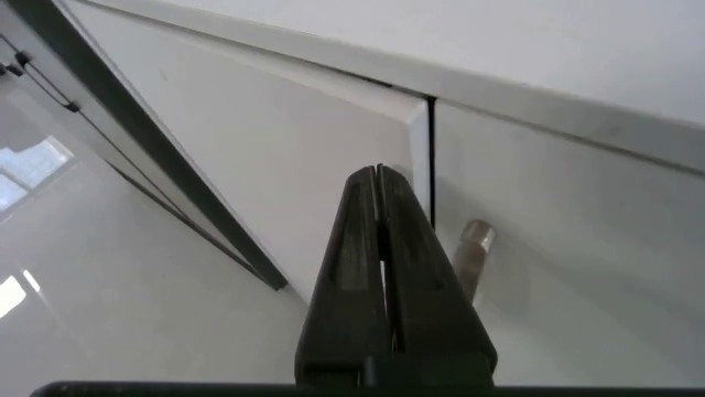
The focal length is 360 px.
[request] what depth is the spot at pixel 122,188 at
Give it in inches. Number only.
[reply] 55.8
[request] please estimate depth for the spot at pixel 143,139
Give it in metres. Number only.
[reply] 0.547
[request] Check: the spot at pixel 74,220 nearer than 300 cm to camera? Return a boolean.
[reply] True
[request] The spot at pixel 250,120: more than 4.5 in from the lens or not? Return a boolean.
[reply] True
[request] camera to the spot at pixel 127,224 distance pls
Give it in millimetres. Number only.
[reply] 1305
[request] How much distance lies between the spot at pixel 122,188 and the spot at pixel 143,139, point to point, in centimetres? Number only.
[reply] 104.6
